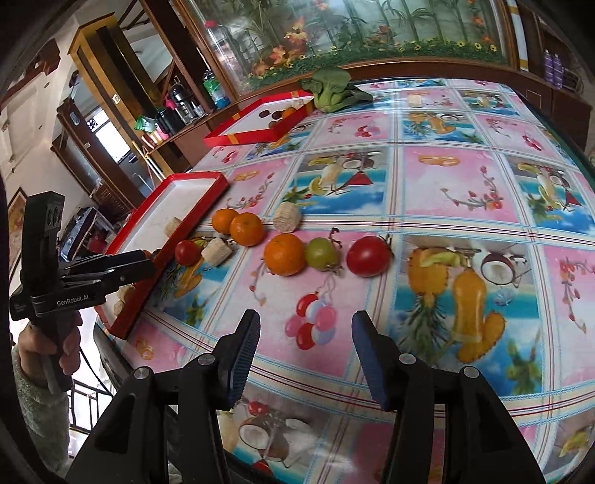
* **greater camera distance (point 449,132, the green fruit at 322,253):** point 449,132
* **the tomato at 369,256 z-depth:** 15.5 cm
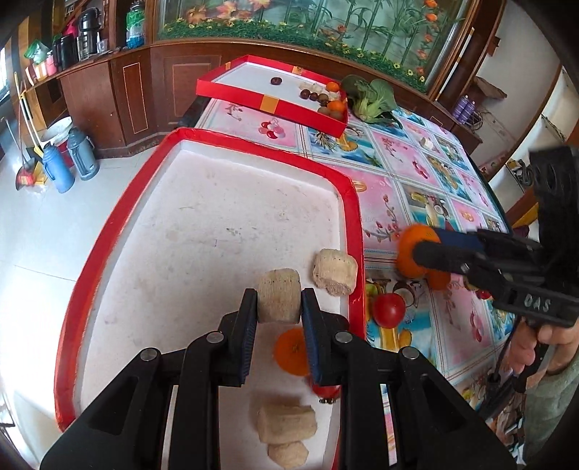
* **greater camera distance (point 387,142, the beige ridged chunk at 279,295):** point 387,142
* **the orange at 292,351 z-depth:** 12.5 cm
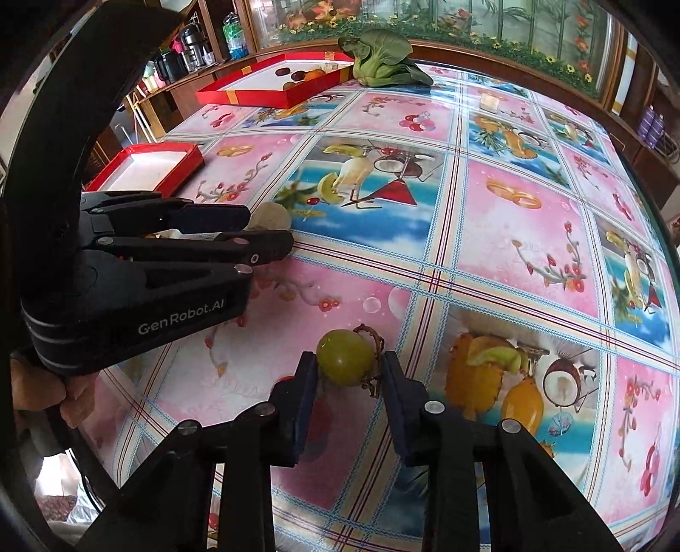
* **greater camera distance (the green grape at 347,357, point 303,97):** point 303,97
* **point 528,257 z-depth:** 14.9 cm
